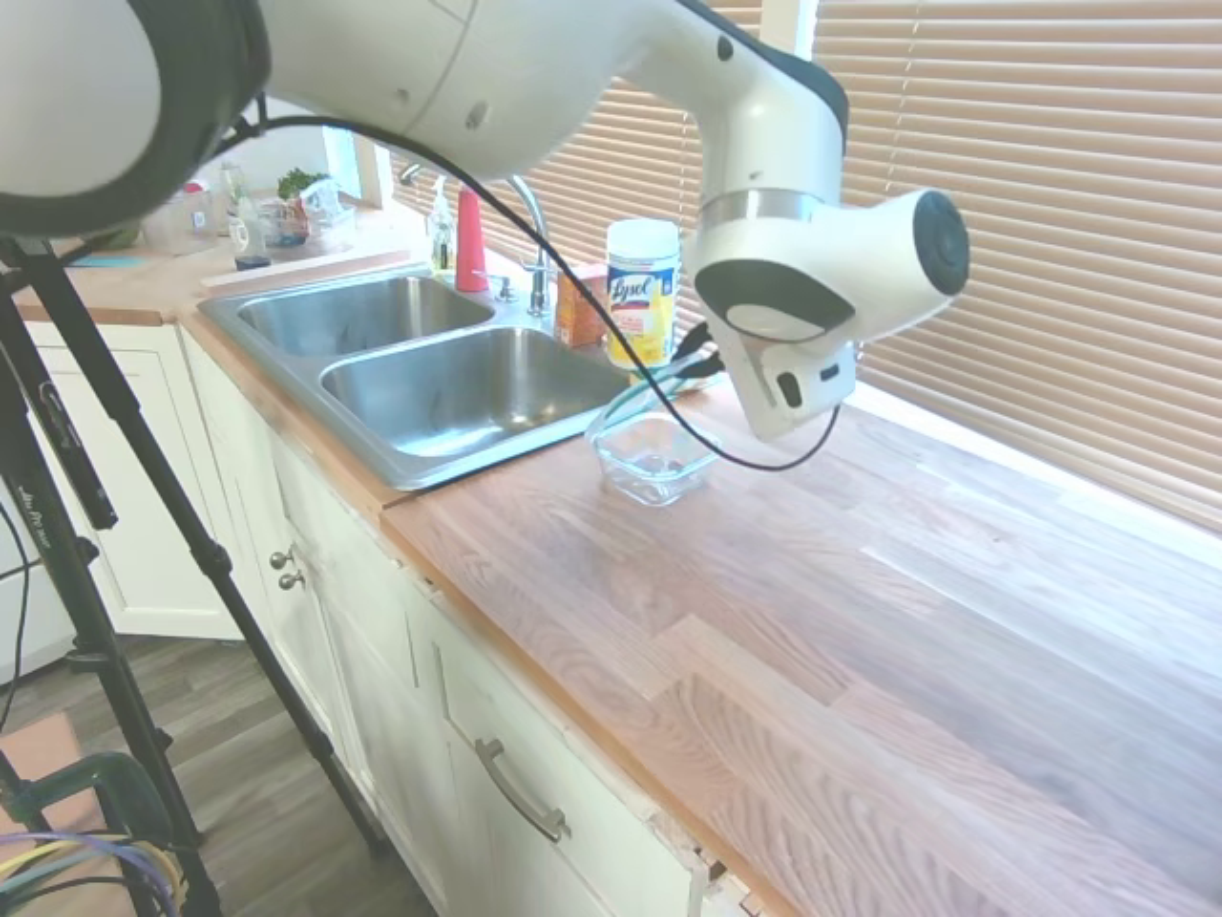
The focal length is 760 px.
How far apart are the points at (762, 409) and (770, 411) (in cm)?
1.0
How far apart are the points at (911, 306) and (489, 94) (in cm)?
31.0
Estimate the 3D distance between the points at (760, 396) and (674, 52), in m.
0.308
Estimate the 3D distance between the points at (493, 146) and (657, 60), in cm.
16.0
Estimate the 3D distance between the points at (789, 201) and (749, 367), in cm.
21.4
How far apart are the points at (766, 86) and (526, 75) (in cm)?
21.9
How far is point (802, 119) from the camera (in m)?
0.482
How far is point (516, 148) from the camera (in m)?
0.345
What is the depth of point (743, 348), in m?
0.666
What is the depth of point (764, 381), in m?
0.662
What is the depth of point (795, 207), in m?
0.470
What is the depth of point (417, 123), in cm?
33.2
